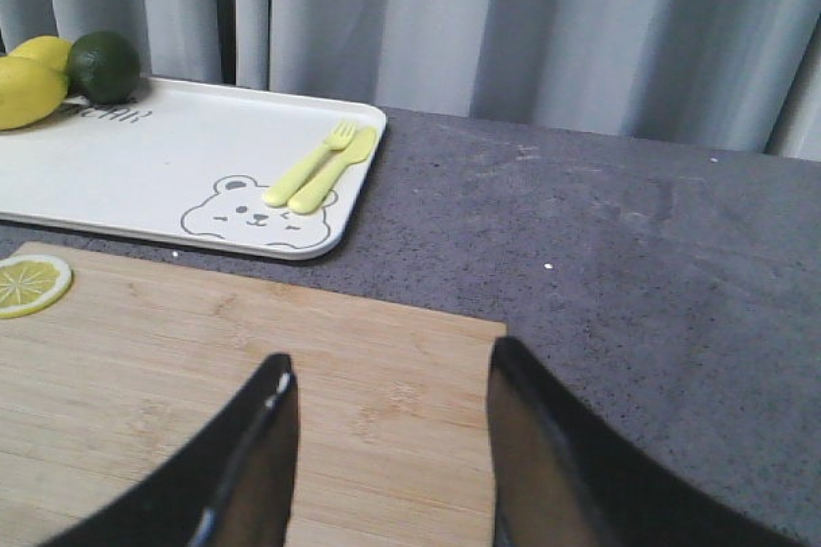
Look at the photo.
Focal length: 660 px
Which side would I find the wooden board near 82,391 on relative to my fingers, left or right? Left.
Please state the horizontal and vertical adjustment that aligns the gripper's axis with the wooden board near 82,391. Left 16.2cm / down 13.8cm.
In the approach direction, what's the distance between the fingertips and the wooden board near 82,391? ~19.4cm.
